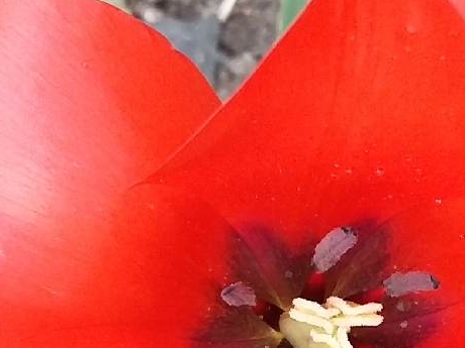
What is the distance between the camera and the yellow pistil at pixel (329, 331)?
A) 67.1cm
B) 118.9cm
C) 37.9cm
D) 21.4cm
D) 21.4cm
